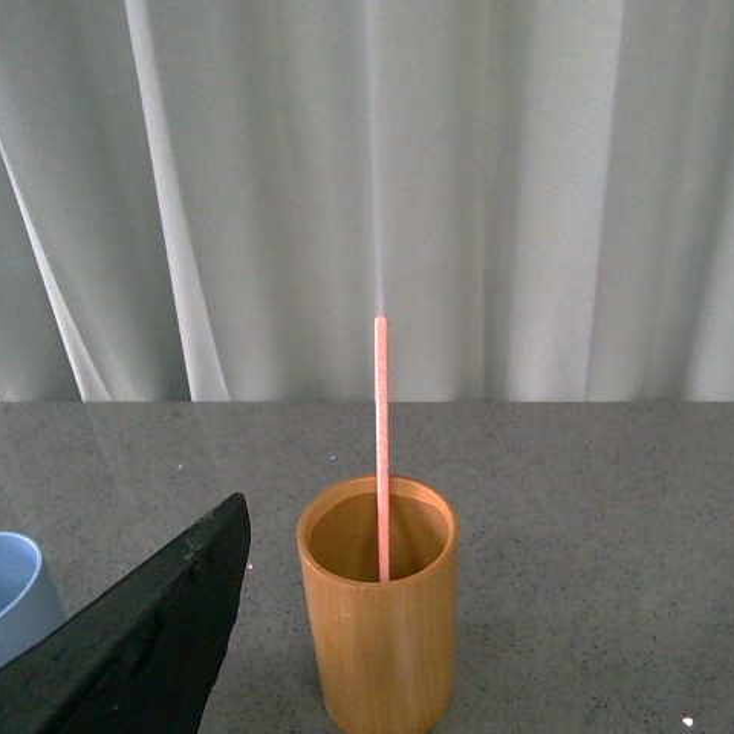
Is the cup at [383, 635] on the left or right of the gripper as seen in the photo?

left

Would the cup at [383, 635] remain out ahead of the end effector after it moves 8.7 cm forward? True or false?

true

